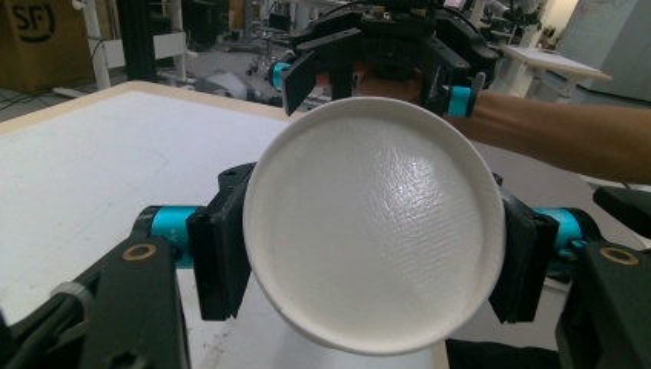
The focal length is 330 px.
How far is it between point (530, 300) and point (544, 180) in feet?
7.61

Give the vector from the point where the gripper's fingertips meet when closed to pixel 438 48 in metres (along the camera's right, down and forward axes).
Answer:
(0.057, -0.087, 0.082)

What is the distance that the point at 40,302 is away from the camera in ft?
0.73

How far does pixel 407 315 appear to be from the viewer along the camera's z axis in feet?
0.24

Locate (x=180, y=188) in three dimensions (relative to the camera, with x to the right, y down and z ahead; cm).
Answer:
(-15.8, 0.4, 36.1)

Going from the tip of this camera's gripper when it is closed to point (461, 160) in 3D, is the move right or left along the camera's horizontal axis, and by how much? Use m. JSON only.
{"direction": "right", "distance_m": 0.025}

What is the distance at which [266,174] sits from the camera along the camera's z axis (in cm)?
8.0

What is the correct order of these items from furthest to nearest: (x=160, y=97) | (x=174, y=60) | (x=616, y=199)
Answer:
(x=174, y=60) → (x=160, y=97) → (x=616, y=199)

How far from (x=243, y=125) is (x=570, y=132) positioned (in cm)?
43.0

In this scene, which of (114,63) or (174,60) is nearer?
(114,63)

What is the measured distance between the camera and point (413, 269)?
0.249 feet

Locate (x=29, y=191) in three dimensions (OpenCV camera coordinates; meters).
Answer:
(-0.284, 0.007, 0.317)

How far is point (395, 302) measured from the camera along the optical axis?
73 millimetres

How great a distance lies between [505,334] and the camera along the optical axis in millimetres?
1037

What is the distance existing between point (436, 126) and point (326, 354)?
19.0 centimetres

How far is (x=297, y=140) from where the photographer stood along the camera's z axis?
0.08 m

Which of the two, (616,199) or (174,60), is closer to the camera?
(616,199)

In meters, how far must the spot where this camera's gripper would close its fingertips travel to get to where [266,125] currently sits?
0.46

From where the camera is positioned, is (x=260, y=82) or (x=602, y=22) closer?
(x=260, y=82)

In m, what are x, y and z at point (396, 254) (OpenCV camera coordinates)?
(0.016, 0.016, 0.077)

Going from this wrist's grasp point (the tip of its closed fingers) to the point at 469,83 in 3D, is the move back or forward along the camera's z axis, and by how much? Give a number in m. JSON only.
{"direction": "forward", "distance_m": 0.063}

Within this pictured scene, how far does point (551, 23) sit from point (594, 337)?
504.1cm

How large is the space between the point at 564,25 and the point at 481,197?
5.09 m

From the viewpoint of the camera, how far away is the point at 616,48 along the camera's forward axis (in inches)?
144.28

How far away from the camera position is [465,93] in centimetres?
16.7

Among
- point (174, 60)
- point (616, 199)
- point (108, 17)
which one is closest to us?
point (616, 199)
